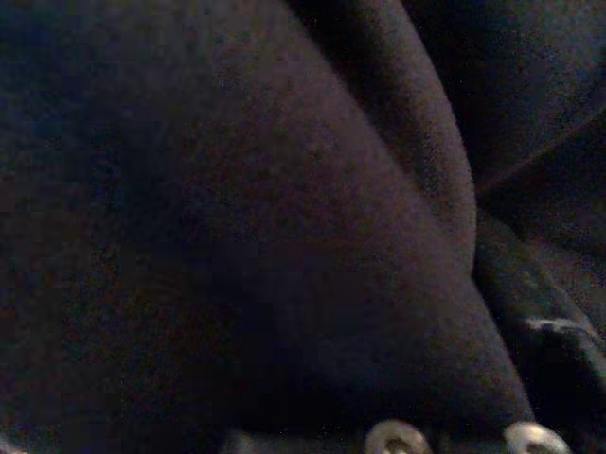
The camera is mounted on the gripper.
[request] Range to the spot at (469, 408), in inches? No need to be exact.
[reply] Around 2 inches
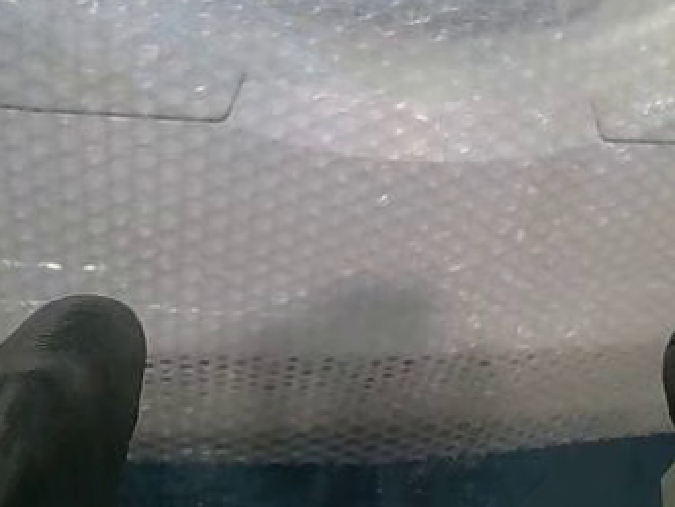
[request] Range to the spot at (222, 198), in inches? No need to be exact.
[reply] Around 12 inches
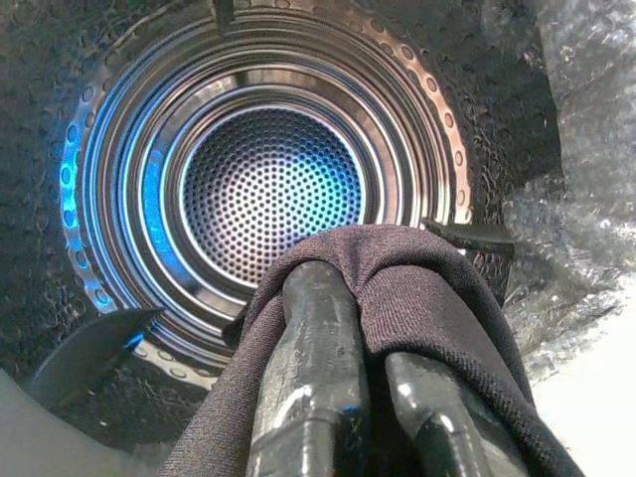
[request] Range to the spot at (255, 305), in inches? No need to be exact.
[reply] Around 4 inches
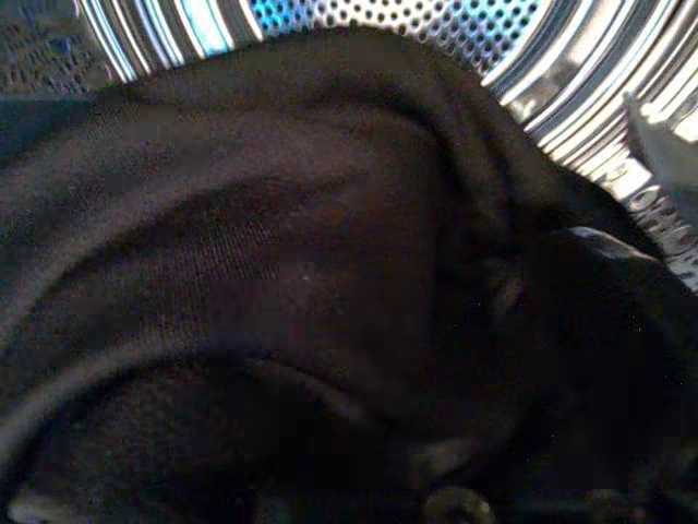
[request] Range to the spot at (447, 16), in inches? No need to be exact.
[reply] Around 17 inches
